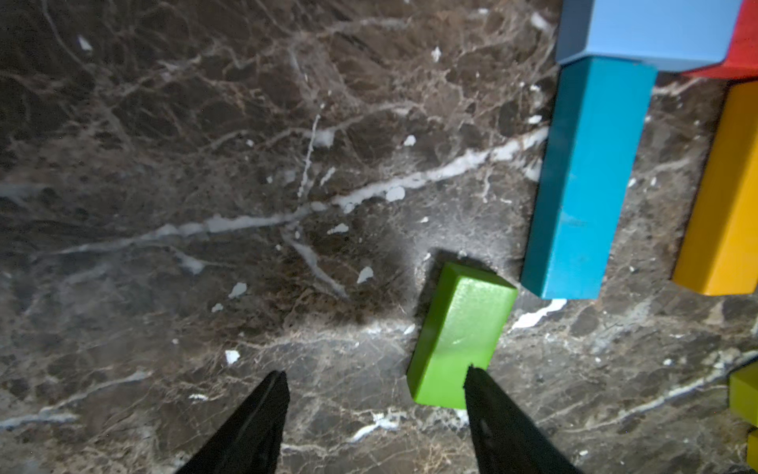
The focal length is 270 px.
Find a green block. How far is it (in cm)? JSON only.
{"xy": [472, 303], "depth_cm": 11.2}
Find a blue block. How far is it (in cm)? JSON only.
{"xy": [604, 86], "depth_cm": 9.8}
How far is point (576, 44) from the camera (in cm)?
9.7
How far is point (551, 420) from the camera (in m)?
0.15
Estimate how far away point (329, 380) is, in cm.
12.9
